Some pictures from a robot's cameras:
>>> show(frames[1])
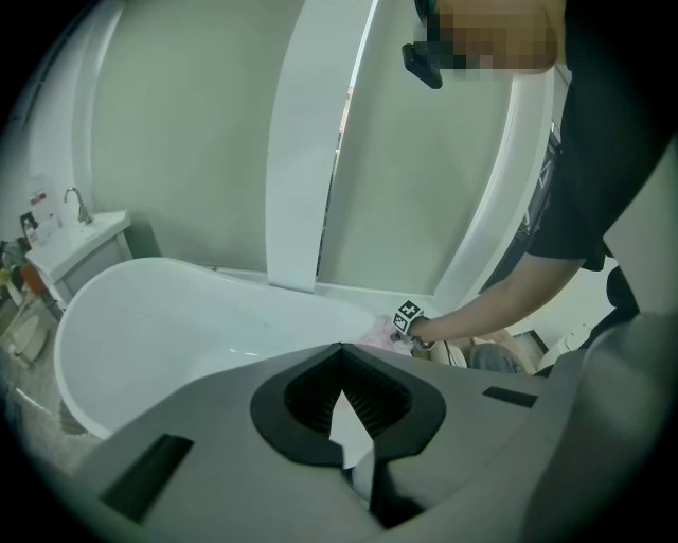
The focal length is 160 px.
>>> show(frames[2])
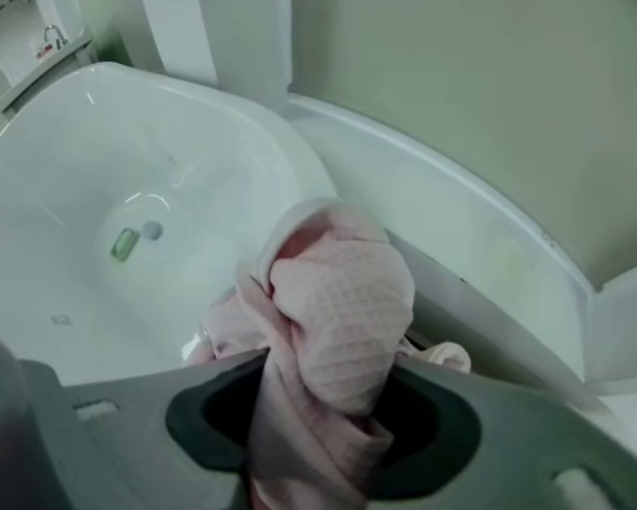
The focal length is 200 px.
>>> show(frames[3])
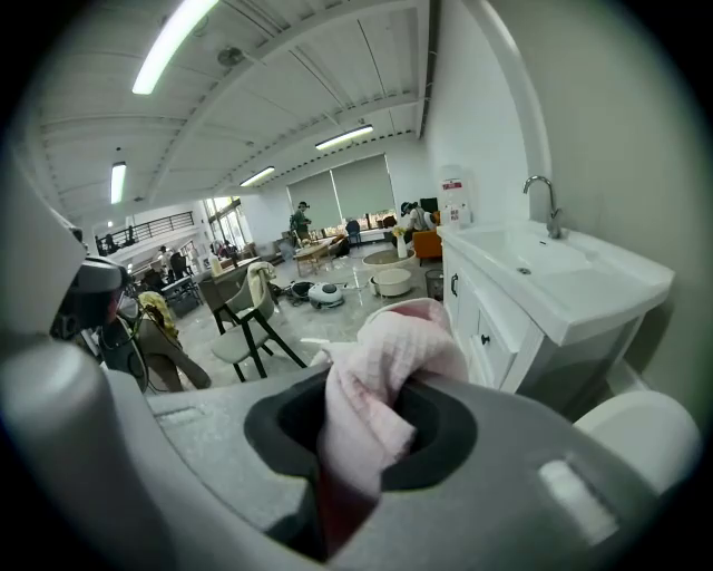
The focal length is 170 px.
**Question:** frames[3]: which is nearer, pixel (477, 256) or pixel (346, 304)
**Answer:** Pixel (477, 256).

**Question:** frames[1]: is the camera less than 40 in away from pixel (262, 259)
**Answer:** Yes.

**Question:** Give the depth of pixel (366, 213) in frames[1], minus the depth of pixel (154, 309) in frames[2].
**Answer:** 8.8 in.

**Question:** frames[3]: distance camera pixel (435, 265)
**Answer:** 107.3 in.

